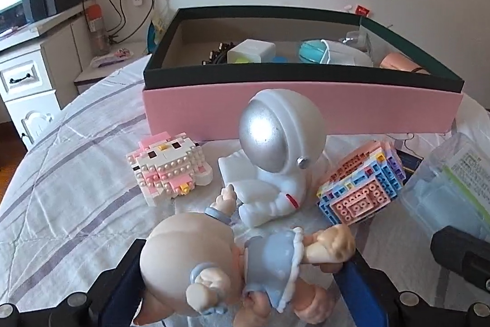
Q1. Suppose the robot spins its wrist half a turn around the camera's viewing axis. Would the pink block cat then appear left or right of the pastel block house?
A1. right

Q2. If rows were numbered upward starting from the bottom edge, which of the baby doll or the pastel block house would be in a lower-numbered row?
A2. the baby doll

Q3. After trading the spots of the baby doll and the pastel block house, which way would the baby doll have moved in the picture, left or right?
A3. right

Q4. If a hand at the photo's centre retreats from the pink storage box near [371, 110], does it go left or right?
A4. left

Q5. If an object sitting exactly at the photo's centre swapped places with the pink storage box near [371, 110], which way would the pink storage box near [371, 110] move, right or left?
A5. left

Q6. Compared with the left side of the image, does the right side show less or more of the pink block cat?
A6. less

